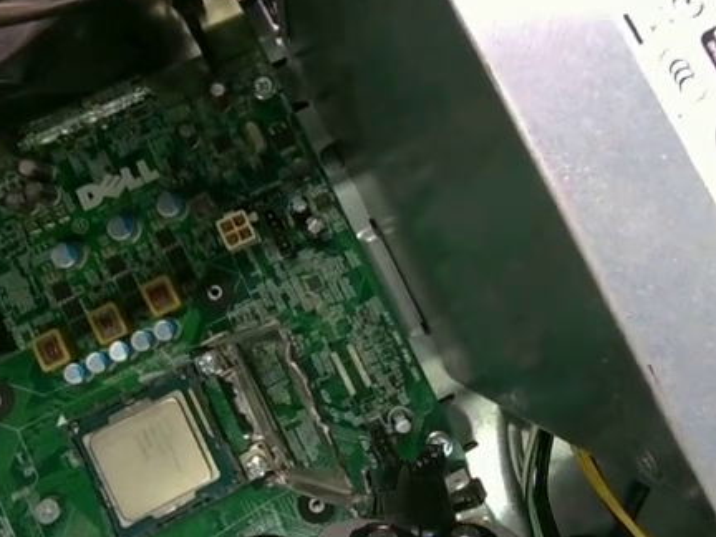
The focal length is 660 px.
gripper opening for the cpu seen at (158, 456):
3.2 cm
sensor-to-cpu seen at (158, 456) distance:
20.0 cm
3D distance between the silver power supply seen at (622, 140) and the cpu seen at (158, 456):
17.3 cm
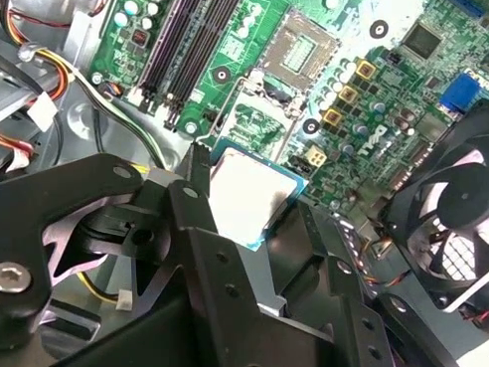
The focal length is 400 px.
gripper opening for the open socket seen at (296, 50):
3.9 cm
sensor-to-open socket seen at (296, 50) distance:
25.8 cm
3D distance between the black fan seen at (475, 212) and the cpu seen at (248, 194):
12.8 cm
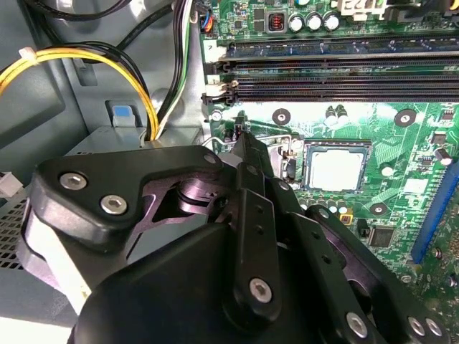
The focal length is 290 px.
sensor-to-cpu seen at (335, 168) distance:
19.6 cm
